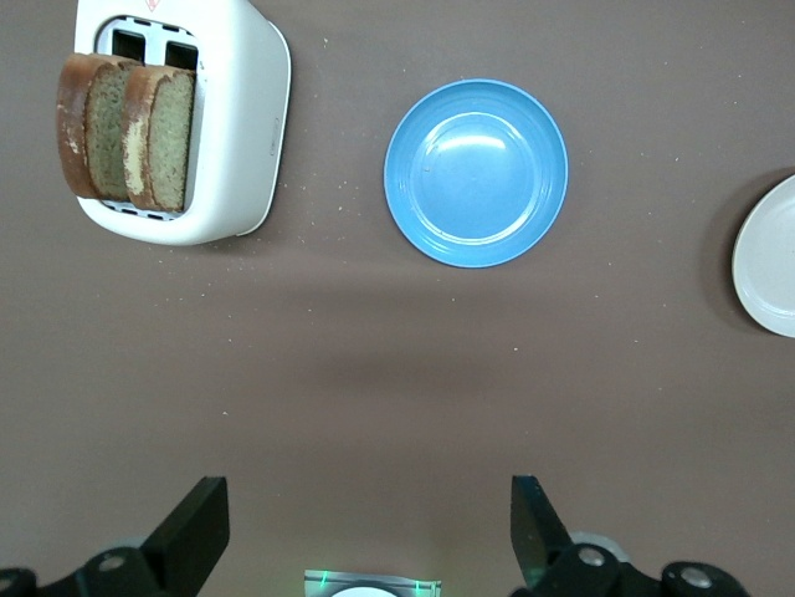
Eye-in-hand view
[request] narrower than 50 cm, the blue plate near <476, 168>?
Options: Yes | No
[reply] Yes
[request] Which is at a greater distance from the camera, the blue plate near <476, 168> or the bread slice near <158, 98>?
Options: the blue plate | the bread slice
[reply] the blue plate
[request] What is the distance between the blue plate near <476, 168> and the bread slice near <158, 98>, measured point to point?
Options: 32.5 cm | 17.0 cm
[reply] 32.5 cm
